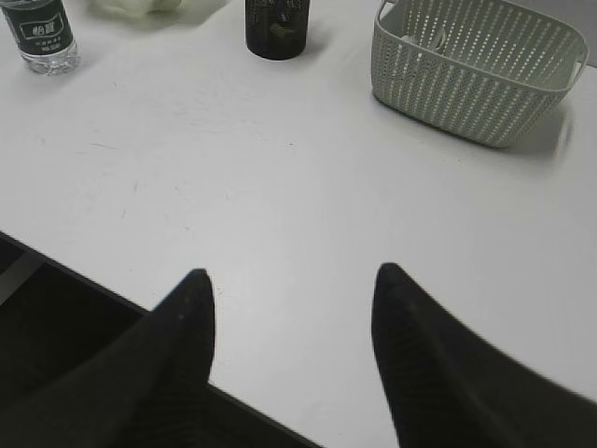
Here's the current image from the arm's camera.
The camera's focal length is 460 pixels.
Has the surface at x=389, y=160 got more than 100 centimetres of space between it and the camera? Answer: no
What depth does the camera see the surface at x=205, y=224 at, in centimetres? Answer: 40.8 centimetres
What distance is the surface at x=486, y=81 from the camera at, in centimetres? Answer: 43.1 centimetres
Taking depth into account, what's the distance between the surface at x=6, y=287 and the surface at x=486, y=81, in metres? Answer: 1.191 metres
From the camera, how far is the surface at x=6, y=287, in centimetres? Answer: 114.2 centimetres
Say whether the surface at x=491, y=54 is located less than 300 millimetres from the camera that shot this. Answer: no
